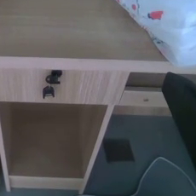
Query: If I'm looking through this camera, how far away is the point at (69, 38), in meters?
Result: It's about 0.55 m away.
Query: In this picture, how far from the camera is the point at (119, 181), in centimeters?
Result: Close to 111 cm.
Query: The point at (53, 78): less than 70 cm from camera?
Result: Yes.
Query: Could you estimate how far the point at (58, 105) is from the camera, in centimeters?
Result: The depth is 112 cm.
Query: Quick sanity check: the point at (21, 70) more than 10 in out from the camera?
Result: Yes.
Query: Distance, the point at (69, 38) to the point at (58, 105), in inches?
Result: 24 in or so.
